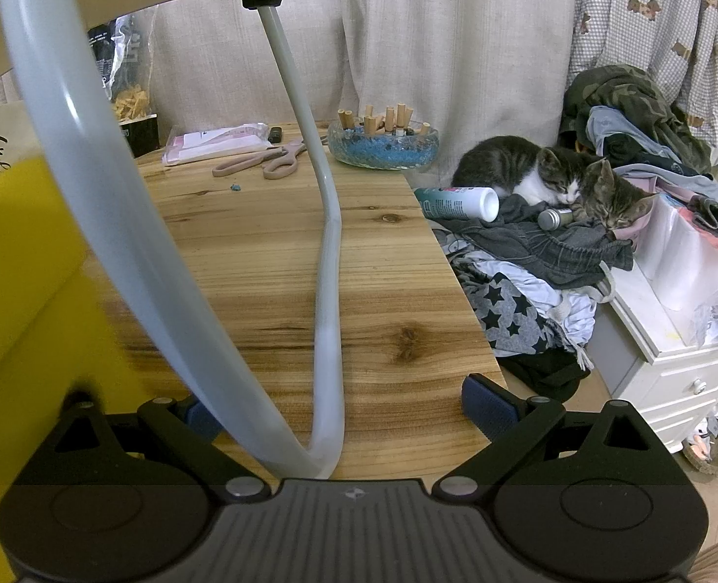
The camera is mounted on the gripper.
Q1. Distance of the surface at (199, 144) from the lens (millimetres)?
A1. Approximately 461 millimetres.

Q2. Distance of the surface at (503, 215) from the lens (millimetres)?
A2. Approximately 482 millimetres.

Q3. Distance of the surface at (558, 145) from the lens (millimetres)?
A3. Approximately 594 millimetres.

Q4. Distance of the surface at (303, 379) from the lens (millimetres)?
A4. Approximately 164 millimetres.

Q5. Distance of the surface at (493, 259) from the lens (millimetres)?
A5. Approximately 427 millimetres.

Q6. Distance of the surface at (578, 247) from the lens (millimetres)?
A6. Approximately 424 millimetres.

